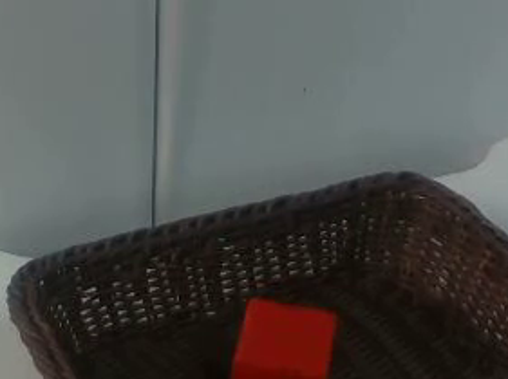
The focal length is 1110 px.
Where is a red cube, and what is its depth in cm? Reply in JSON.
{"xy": [281, 363], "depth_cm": 56.4}
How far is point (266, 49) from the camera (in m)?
0.73
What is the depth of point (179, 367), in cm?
63.5
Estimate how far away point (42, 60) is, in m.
0.67
